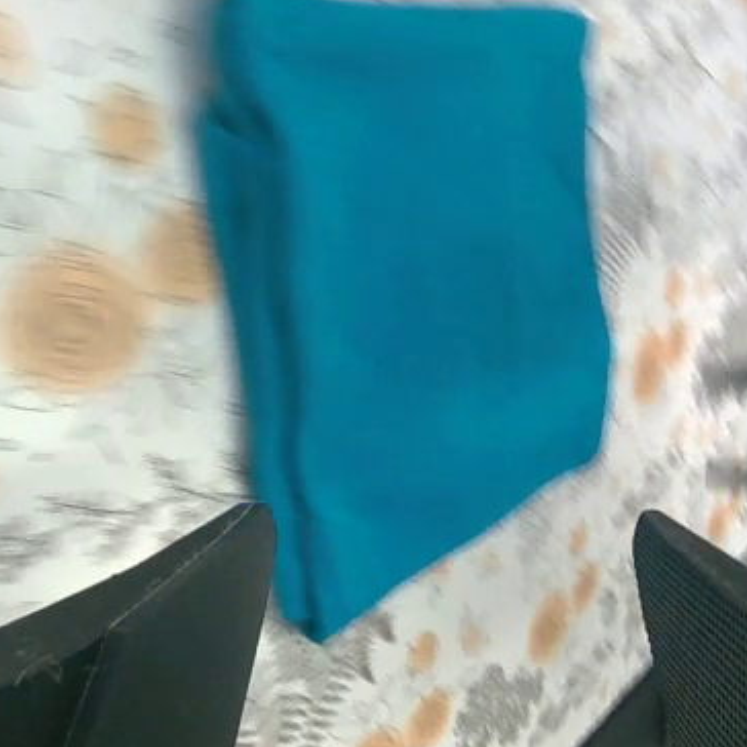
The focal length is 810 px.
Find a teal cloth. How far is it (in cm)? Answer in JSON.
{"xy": [395, 148], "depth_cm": 26.5}
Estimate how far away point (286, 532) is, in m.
0.27
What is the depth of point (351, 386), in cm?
27.3
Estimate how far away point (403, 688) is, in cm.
36.4
